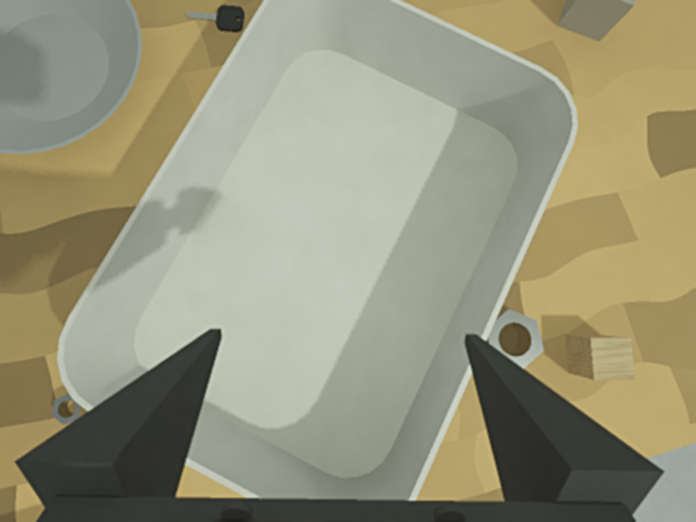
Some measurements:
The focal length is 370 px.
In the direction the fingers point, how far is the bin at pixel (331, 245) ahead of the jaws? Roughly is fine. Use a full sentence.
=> Only counting the approach direction, the bin at pixel (331, 245) is forward of the fingertip plane by 0.17 metres.
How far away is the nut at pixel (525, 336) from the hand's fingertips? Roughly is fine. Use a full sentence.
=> The straight-line distance between the gripper tips and the nut at pixel (525, 336) is 0.21 metres.
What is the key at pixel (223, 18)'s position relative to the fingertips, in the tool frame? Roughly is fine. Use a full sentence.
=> Expressed in the hand's own frame, the displacement to the key at pixel (223, 18) is 0.11 metres left, 0.11 metres up and 0.29 metres forward.
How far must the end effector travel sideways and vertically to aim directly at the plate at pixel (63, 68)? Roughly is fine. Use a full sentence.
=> The planar move that aligns the end effector with the plate at pixel (63, 68) is 0.23 metres left and 0.07 metres up.
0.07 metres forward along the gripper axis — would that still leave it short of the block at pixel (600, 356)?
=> yes
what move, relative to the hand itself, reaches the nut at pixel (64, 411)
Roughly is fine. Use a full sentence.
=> Relative to the gripper's fingertips, the nut at pixel (64, 411) is positioned 0.21 metres left, 0.15 metres down and 0.09 metres forward.
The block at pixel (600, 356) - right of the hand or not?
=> yes
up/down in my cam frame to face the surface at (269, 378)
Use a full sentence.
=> For the jaws to point directly at the surface at (269, 378), the camera frame direction is down.
